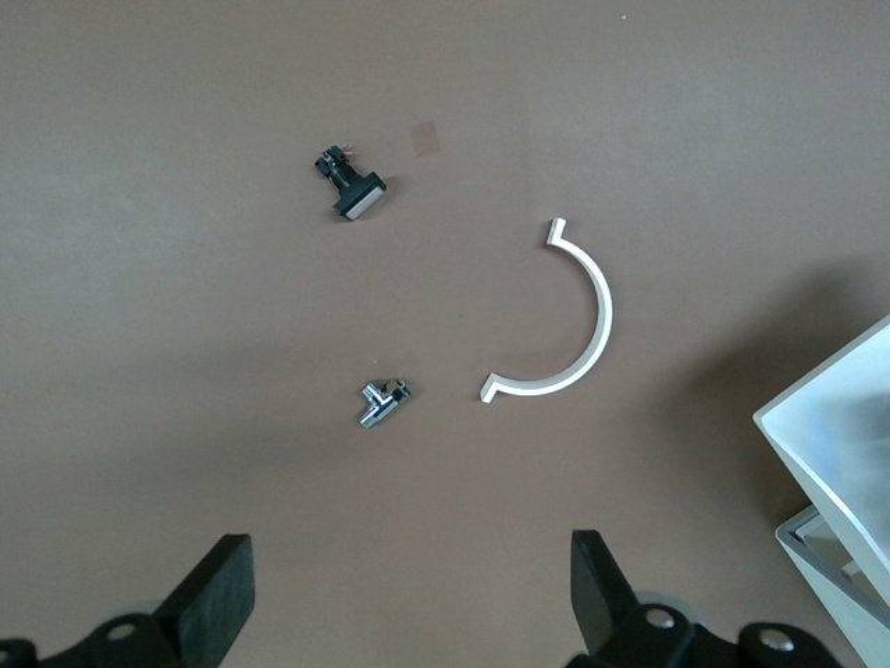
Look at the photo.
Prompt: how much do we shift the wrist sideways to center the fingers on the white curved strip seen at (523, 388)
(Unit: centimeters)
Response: About 8.4 centimeters right.

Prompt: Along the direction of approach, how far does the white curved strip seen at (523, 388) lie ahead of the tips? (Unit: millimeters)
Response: It's 373 millimeters.

